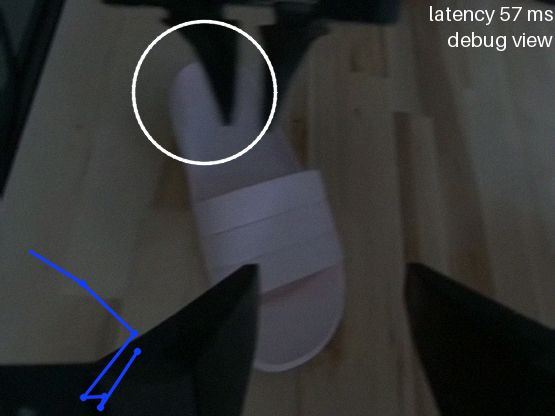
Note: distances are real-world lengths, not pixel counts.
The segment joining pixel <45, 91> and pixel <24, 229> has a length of twelve centimetres.
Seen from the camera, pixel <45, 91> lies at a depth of thirty-four centimetres.
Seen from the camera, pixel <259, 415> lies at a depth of twenty-eight centimetres.
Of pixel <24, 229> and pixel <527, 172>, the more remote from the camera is pixel <527, 172>.
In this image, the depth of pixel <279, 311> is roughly thirty centimetres.
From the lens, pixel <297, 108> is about thirty-eight centimetres away.
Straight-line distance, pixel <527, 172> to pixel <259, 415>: thirty-five centimetres.
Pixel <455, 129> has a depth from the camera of forty-one centimetres.
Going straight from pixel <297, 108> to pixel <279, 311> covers nineteen centimetres.
